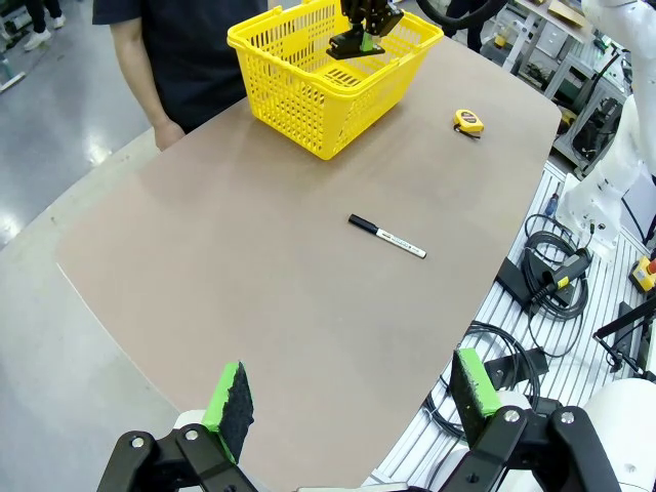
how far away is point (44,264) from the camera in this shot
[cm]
I'd estimate 135.8 centimetres.
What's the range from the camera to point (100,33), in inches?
The camera is 94.1 inches from point (100,33).
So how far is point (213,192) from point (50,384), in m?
Around 1.235 metres, point to point.
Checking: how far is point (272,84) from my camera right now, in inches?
About 21.9 inches from the camera.
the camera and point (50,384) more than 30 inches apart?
Yes.
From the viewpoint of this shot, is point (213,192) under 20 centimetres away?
No.
